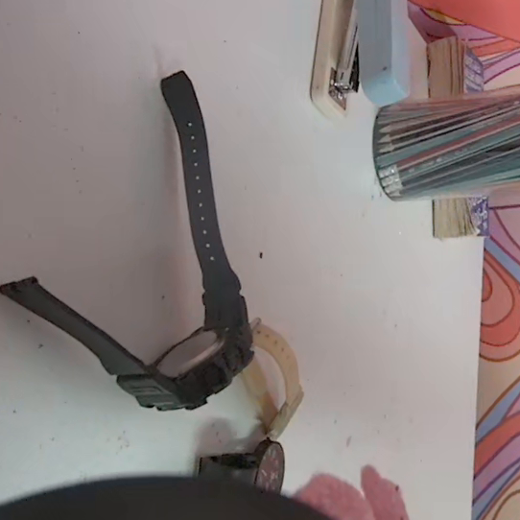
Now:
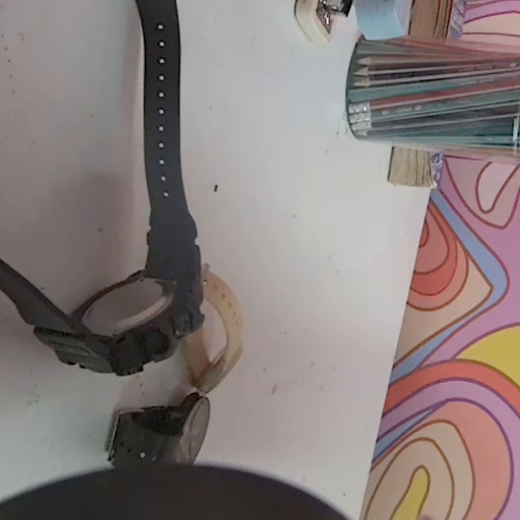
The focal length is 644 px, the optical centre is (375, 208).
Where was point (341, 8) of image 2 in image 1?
[350, 86]
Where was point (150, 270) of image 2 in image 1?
[208, 324]
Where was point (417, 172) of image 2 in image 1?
[459, 222]
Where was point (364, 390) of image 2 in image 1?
[447, 443]
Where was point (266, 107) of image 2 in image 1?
[297, 182]
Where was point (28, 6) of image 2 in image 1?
[83, 125]
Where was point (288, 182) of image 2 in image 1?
[330, 246]
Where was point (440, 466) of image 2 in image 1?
out of view
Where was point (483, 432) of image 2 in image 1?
out of view
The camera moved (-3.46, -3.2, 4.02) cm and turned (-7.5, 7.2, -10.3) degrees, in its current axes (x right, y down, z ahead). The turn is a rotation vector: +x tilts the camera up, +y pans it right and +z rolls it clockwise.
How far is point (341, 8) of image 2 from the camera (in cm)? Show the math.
In image 1: (350, 86)
Lens distortion: small, but non-square pixels can throw off triangulation
Depth: about 41.9 cm
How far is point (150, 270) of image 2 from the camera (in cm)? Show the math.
In image 1: (208, 324)
Lens distortion: small, but non-square pixels can throw off triangulation
Depth: about 28.7 cm
